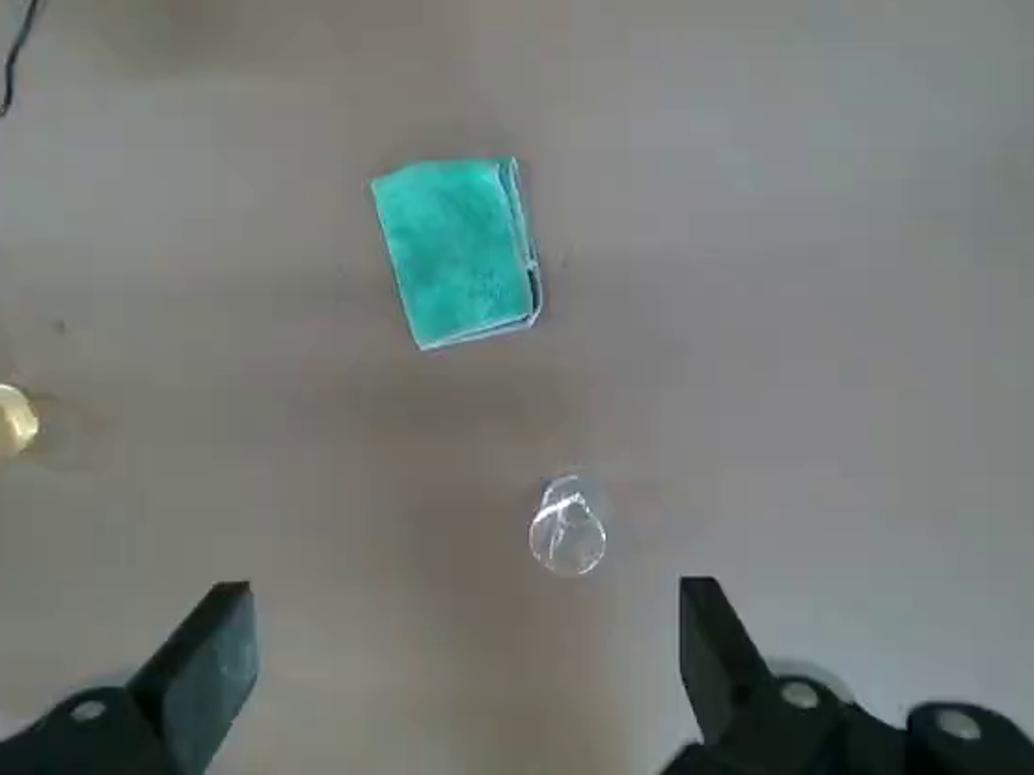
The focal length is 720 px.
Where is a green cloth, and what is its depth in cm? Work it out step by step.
Location: (449, 215)
Edge pixels: (441, 162), (477, 335)
Size in pixels = √((477 − 441)² + (335 − 162)²) = 177 px
Actual size ≈ 14.4 cm
Depth = focal length × actual size ÷ size in pixels = 720 × 14.4 ÷ 177 = 58.6 cm
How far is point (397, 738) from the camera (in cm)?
70.0
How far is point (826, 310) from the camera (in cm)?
57.1
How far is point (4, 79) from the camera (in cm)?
63.6
